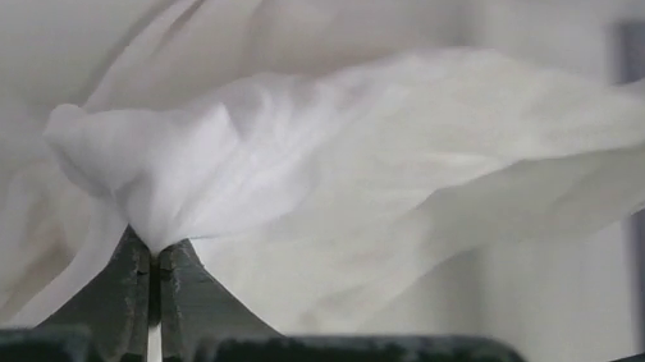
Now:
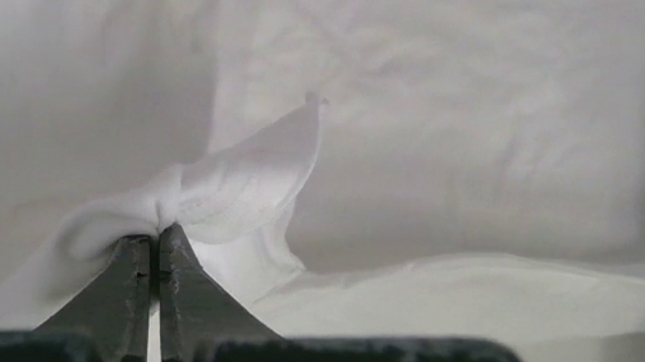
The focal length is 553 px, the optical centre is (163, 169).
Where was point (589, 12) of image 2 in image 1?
out of view
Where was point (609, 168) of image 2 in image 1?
[428, 42]
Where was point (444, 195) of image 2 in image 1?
[312, 43]
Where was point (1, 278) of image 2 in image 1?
out of view
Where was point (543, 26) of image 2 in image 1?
out of view
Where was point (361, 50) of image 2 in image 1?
out of view
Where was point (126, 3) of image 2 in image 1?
out of view
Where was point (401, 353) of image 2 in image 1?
on the gripper
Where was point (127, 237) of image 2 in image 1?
on the gripper
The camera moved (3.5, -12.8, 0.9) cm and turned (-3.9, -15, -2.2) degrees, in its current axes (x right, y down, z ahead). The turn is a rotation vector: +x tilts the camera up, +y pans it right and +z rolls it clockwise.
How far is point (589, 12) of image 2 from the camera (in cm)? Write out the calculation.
In image 1: out of view, so can't triangulate
Estimated depth ≈ 38.1 cm
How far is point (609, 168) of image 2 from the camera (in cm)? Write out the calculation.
In image 1: (428, 42)
Lens distortion: small
Without the rotation = (428, 42) rotated by (3.9, 15, 2.2) degrees = (652, -11)
Shift in y = -11 − 168 = -179 px
Pixels from centre = -11 − 169 = -180 px
Depth = (focal length × move down − pixels from centre × move ahead) ÷ shift = (553 × (-12.8) − (-180) × 0.9) ÷ (-179) = (-7078.4 − (-162)) ÷ (-179) = -6916.4 ÷ (-179) = 38.6 cm
